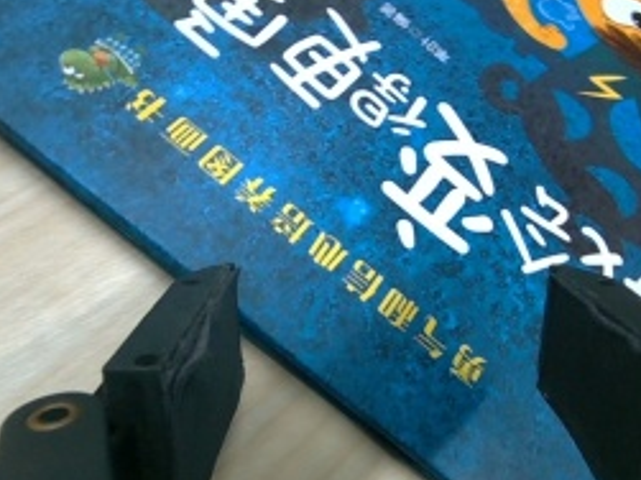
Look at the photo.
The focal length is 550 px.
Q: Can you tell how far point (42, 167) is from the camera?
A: 0.119 m
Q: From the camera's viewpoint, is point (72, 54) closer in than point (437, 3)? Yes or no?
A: yes
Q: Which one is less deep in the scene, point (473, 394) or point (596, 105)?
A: point (473, 394)
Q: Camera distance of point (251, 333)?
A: 0.104 m
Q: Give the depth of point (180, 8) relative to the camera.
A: 0.146 m
